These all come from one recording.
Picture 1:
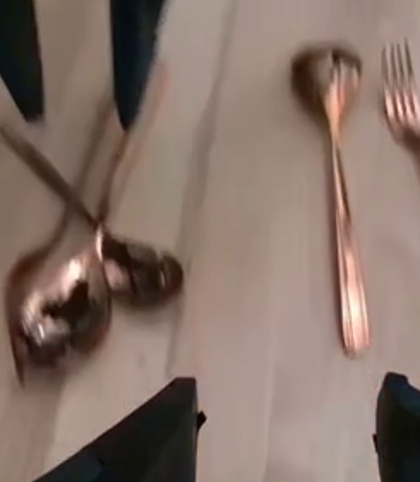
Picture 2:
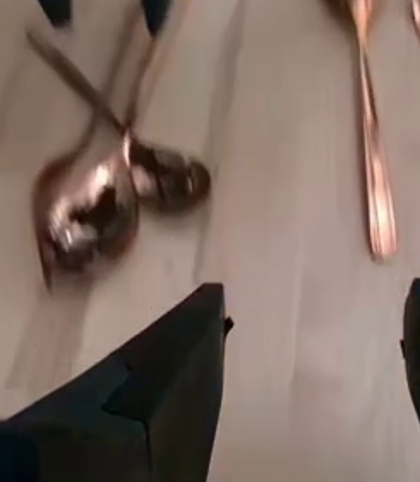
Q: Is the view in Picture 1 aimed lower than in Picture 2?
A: no
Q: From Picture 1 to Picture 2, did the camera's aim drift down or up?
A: down
